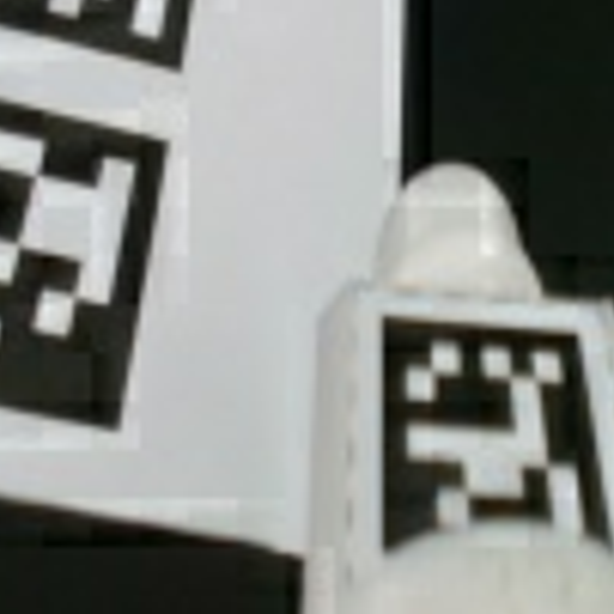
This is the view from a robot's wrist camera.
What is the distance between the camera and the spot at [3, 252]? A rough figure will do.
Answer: ~0.20m
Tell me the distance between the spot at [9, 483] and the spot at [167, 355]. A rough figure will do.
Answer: ~0.03m
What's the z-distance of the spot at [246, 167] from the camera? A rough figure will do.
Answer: ~0.21m
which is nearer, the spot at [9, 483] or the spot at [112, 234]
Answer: The spot at [9, 483]
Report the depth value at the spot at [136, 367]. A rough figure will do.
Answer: ~0.19m
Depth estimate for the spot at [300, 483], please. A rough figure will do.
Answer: ~0.18m
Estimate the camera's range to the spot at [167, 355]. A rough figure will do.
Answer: ~0.19m
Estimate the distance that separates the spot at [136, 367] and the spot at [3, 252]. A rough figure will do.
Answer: ~0.03m
